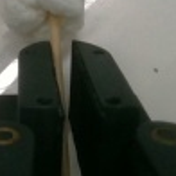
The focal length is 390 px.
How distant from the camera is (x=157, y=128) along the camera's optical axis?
7.4cm

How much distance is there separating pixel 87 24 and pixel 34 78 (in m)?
0.045

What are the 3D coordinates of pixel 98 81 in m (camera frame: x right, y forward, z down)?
(0.002, 0.082, -0.001)

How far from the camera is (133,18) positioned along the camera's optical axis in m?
0.127

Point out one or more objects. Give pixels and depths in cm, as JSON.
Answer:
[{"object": "skewer", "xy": [53, 27], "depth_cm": 9.3}]

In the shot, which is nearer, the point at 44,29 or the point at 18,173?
the point at 18,173

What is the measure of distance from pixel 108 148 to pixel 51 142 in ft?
0.037

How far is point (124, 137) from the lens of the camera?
7.4 cm

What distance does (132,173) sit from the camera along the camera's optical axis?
0.071 metres

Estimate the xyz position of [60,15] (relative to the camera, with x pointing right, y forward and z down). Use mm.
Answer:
(-7, 92, -17)

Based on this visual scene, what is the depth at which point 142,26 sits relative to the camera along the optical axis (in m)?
0.127

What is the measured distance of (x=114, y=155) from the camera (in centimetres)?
7.5

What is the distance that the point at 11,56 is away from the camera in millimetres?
117

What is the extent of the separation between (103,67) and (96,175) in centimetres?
2.3

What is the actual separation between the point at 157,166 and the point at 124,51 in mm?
64

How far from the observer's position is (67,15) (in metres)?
0.091
